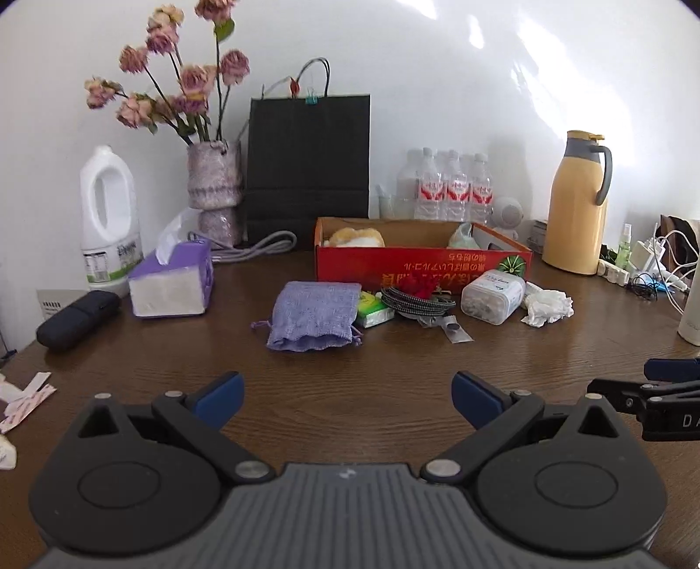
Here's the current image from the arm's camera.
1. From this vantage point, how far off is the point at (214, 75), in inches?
Roughly 18.7 inches.
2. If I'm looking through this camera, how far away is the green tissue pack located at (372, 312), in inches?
Roughly 14.2 inches.
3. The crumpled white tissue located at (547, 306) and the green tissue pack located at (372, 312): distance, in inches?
Roughly 9.2 inches.
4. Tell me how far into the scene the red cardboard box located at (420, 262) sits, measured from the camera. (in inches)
Roughly 16.8 inches.
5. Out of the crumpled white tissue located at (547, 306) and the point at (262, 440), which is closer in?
The point at (262, 440).
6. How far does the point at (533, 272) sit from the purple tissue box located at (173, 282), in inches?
Roughly 24.6 inches.
